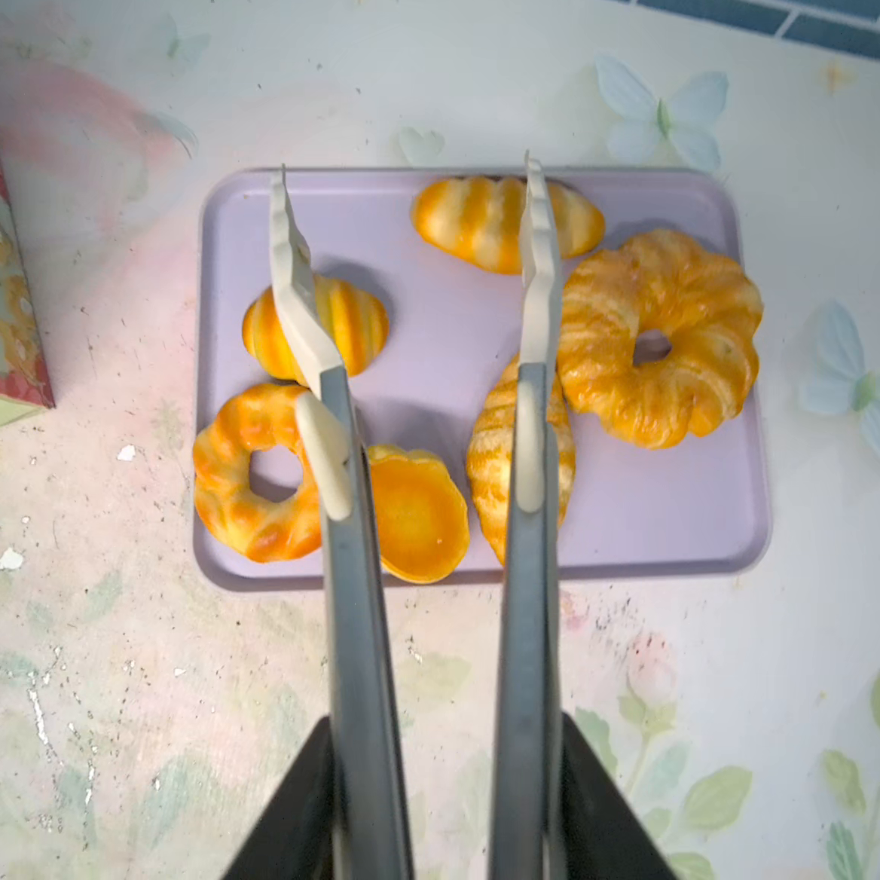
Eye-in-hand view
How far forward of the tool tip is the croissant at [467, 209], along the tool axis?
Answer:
around 0.302 meters
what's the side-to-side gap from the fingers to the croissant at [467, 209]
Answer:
right 0.024 meters
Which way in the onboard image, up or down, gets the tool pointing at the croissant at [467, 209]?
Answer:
up
